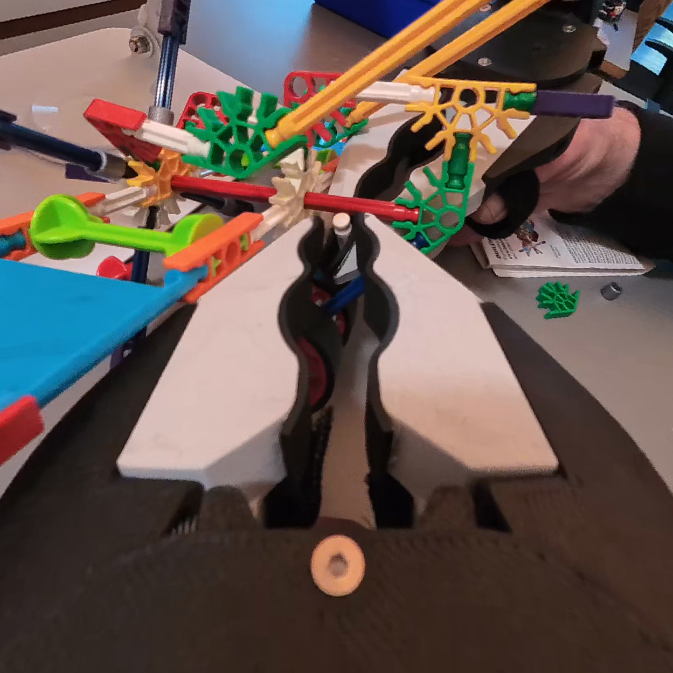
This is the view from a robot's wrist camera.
Is the surface at <648, 352> located more distant from the camera compared to the surface at <622, 42>? (yes/no) no
Let me know the depth of the surface at <562, 463>. (Unit: millimetres) Leave out the unit. 68
i need the depth for the surface at <651, 220>
(Unit: millimetres) Leave out the unit. 284
How far is the surface at <622, 42> from the surface at <195, 624> (millimetres)? Leave out the unit. 2113
how far away is the surface at <30, 349> from the surface at <562, 463>
(Unit: millimetres) Leave out the unit. 86
What's the range from the camera to the surface at <163, 442> (millimetres)? Leave out the unit. 71
Which has the larger distance to the camera, the surface at <30, 349> or the surface at <195, 624>? surface at <30, 349>
